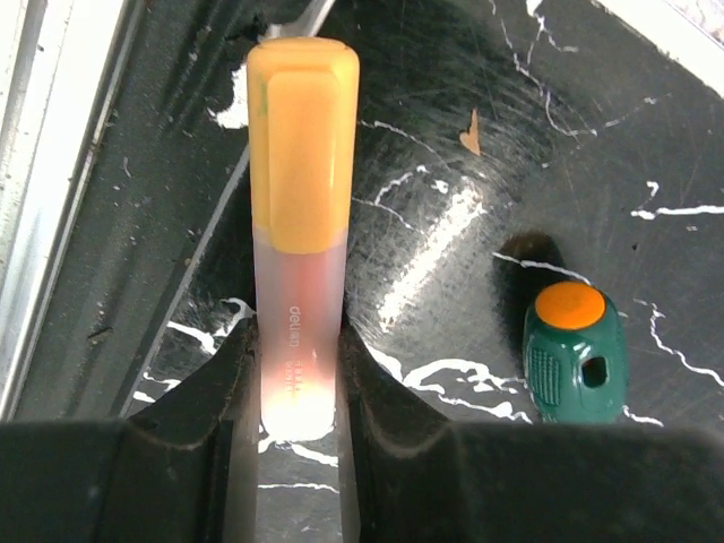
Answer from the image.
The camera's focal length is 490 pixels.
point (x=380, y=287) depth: 14.6 cm
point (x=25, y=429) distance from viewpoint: 3.1 cm
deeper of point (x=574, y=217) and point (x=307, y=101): point (x=574, y=217)
